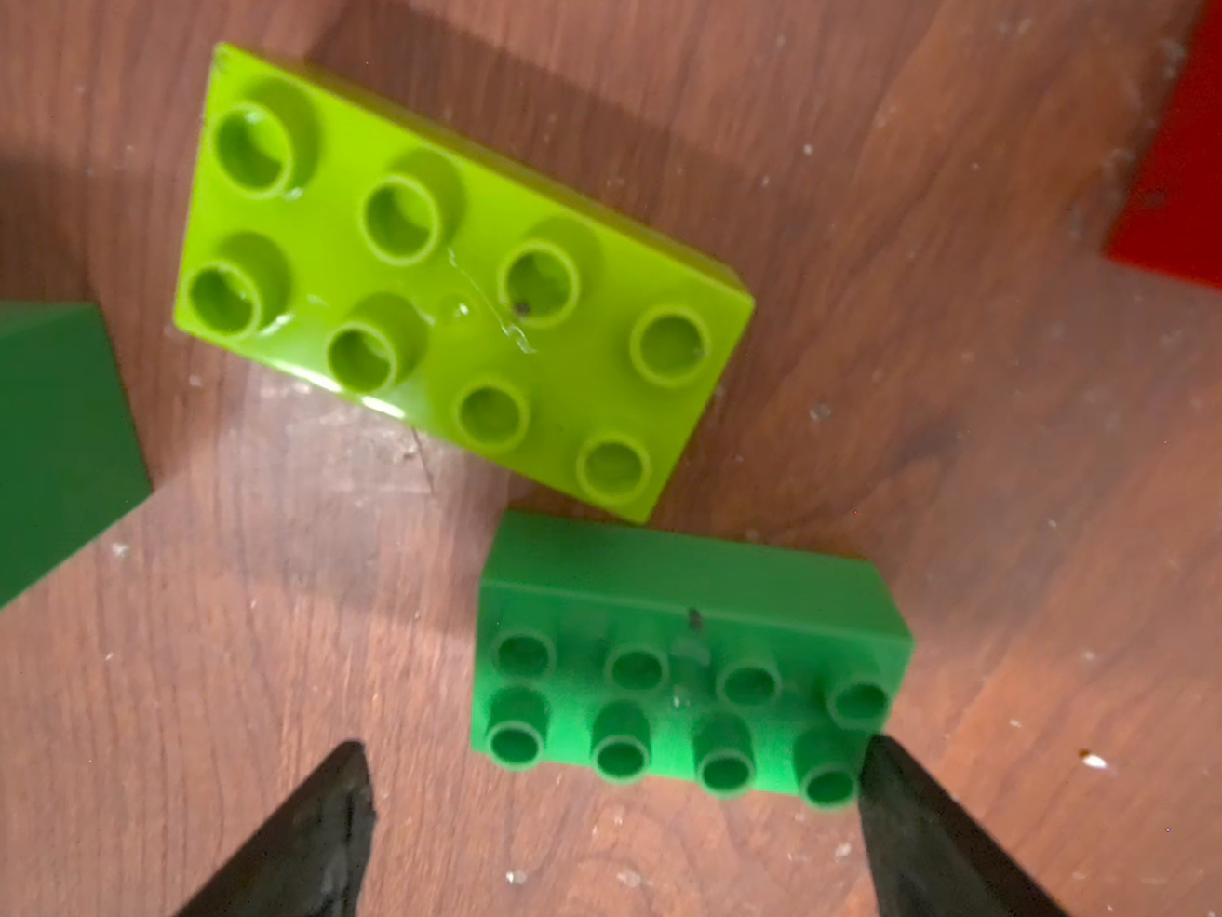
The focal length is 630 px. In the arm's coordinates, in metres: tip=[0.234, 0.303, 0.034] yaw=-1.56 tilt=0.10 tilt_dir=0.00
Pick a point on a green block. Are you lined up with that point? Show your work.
Green block: pixel (392, 265)
Going straight down, the gripper lands at: (623, 768)
Gap right in the image ~ -0.028 m
Gap up in the image ~ 0.070 m
Image right, in the arm's axes = (cos(yaw), sin(yaw)) = (cos(-1.56), sin(-1.56)) = (0.011, -1.000)
Image up, in the arm's axes = (-sin(yaw), cos(yaw)) = (1.000, 0.011)
Move = gap right * image right + gap up * image up = -0.028 * (0.011, -1.000) + 0.070 * (1.000, 0.011) = (0.070, 0.029) m
New position = tip + move = (0.234, 0.303) + (0.070, 0.029) = (0.304, 0.332) m
Distance to move = sqrt(0.070**2 + 0.029**2) = 0.076 m
Lined up (within 0.02 m)? 0.076 >= 0.02, so no
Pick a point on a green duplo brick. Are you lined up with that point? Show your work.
Green duplo brick: pixel (683, 657)
Going straight down, the gripper lands at: (623, 768)
Gap right in the image ~ 0.008 m
Gap up in the image ~ 0.018 m
Image right, in the arm's axes = (cos(yaw), sin(yaw)) = (cos(-1.56), sin(-1.56)) = (0.011, -1.000)
Image up, in the arm's axes = (-sin(yaw), cos(yaw)) = (1.000, 0.011)
Move = gap right * image right + gap up * image up = 0.008 * (0.011, -1.000) + 0.018 * (1.000, 0.011) = (0.018, -0.008) m
New position = tip + move = (0.234, 0.303) + (0.018, -0.008) = (0.252, 0.295) m
Distance to move = sqrt(0.018**2 + (-0.008)**2) = 0.01970 m
Lined up (within 0.02 m)? 0.01970 < 0.02, so yes
